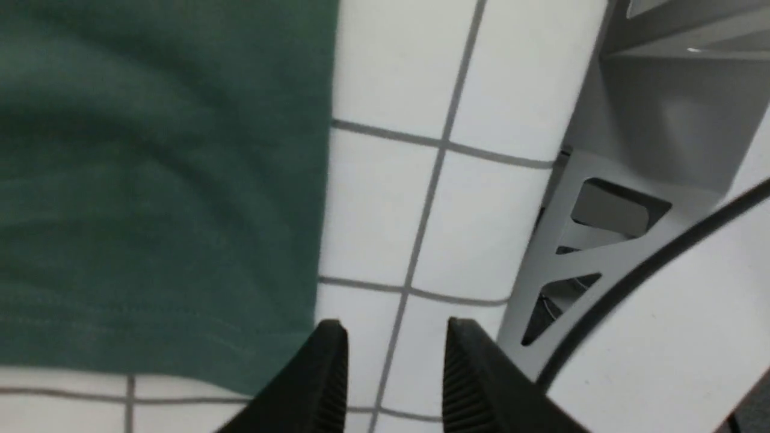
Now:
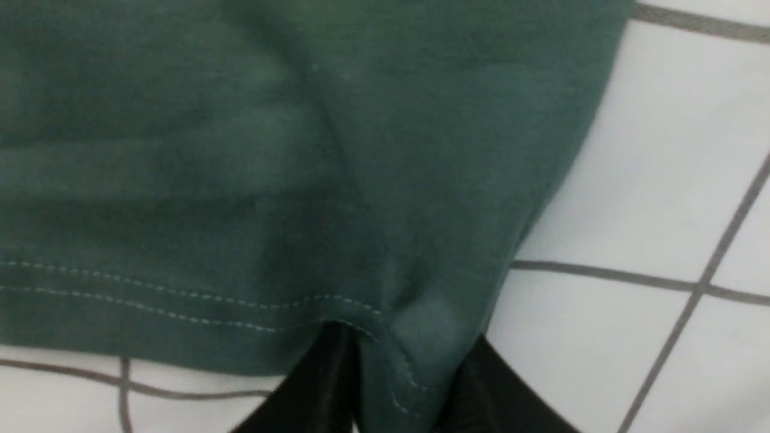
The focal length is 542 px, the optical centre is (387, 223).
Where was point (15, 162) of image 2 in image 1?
out of view
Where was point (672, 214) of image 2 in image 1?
[380, 243]
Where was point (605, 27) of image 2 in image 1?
[321, 133]
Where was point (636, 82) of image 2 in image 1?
[346, 164]
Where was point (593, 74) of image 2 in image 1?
[318, 159]
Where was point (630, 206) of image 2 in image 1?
[354, 238]
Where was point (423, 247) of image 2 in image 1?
[221, 266]
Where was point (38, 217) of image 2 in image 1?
out of view
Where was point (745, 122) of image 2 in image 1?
[411, 188]
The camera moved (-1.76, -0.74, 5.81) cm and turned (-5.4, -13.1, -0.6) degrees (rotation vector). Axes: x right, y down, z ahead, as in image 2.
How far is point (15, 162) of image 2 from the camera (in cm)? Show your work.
Match in image 1: out of view, so can't triangulate
Depth by eye ≈ 9.8 cm
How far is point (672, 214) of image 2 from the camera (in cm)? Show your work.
Match in image 1: (380, 243)
Lens distortion: small
Corrected for the turn = (380, 243) rotated by (5.4, 13.1, 0.6) degrees = (506, 192)
Shift in x = 506 - 672 = -166 px
Pixels from centre = 506 - 387 = 119 px
Depth = (focal length × move right - pixels from centre × move ahead) / shift = (542 × (-1.76) - 119 × 5.81) / (-166) = (-953.92 - 691.39) / (-166) = -1645.31 / (-166) = 9.9 cm
